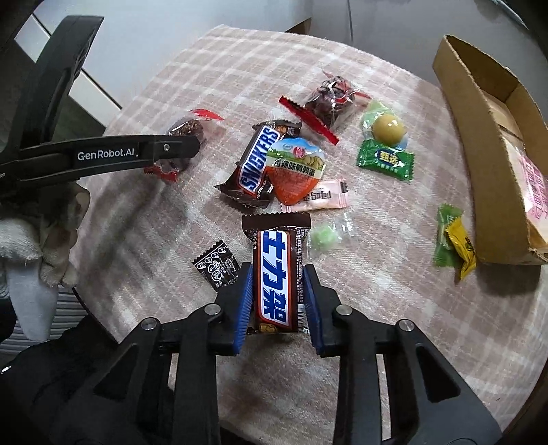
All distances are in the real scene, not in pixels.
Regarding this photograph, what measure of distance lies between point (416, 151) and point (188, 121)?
0.201m

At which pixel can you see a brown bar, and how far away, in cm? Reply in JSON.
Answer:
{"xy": [276, 274], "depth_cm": 10.8}

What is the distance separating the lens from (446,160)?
13.8 centimetres

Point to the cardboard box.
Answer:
[480,144]

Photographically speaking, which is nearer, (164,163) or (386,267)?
(386,267)

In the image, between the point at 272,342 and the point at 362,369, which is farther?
the point at 272,342

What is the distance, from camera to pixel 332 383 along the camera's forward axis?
0.358 feet

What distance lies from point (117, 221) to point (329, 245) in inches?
8.10

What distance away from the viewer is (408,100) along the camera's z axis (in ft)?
0.525

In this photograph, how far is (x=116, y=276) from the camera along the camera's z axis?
159mm

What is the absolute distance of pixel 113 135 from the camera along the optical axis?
0.224 m

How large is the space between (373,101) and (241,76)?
147mm

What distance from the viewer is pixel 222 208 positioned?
157 mm

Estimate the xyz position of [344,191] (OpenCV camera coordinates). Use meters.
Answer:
(0.049, -0.017, 0.145)

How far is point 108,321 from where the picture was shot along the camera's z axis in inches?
5.80

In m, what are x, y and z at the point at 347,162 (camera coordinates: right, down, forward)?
(0.055, -0.042, 0.153)

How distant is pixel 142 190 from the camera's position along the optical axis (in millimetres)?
179

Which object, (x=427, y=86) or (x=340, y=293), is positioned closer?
(x=340, y=293)

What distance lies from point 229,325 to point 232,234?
0.085 metres
